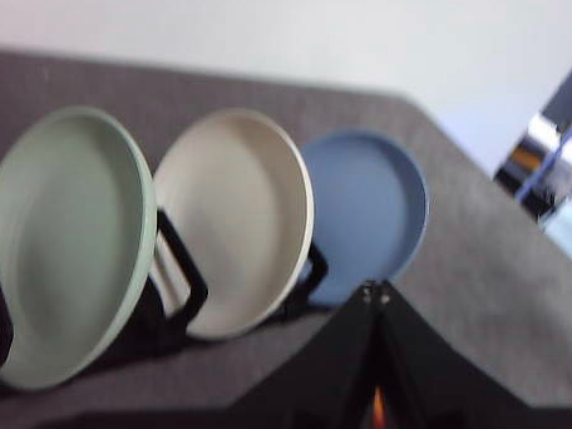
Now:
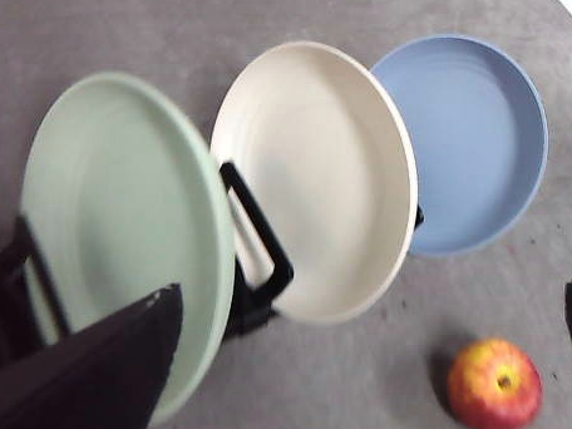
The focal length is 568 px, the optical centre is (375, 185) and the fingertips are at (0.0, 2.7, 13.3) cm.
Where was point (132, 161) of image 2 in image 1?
[78, 184]
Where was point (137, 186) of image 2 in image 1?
[80, 203]
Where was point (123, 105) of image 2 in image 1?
[77, 138]
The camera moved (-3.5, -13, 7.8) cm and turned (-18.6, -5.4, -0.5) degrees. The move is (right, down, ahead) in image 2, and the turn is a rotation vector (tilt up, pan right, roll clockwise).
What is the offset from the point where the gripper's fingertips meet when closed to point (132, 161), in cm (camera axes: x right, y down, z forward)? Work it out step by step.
Match in image 1: (78, 184)
Lens distortion: small
Without the rotation = (78, 184) rotated by (18.6, 5.4, 0.5) degrees = (130, -5)
Disparity in y = -5 − 161 = -166 px
Pixels from centre = -5 − 185 = -190 px
Depth = (focal length × move down − pixels from centre × move ahead) / disparity = (568 × (-13) − (-190) × 7.8) / (-166) = (-7384 − (-1482)) / (-166) = -5902 / (-166) = 35.6 cm
Right of the camera = (x − centre x) × depth / focal length = (132 − 375) × 35.6 / 568 = -15.2 cm
Down from the camera = (y − centre y) × depth / focal length = (161 − 185) × 35.6 / 568 = -1.5 cm
From the fingertips = (right, down, depth) − fingertips = (-15.2, -1.5, 35.6) − (0.0, 2.7, 13.3) = (-15.2, -4.2, 22.3) cm
Would the fingertips close on that exact spot? no
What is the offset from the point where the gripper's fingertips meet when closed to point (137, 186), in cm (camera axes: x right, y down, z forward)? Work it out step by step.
Match in image 1: (80, 203)
Lens distortion: small
Without the rotation = (80, 203) rotated by (18.6, 5.4, 0.5) degrees = (135, 15)
Disparity in y = 15 − 186 = -171 px
Pixels from centre = 15 − 185 = -170 px
Depth = (focal length × move down − pixels from centre × move ahead) / disparity = (568 × (-13) − (-170) × 7.8) / (-171) = (-7384 − (-1326)) / (-171) = -6058 / (-171) = 35.4 cm
Right of the camera = (x − centre x) × depth / focal length = (137 − 375) × 35.4 / 568 = -14.8 cm
Down from the camera = (y − centre y) × depth / focal length = (186 − 185) × 35.4 / 568 = 0.1 cm
From the fingertips = (right, down, depth) − fingertips = (-14.8, 0.1, 35.4) − (0.0, 2.7, 13.3) = (-14.8, -2.6, 22.1) cm
Would the fingertips close on that exact spot? no
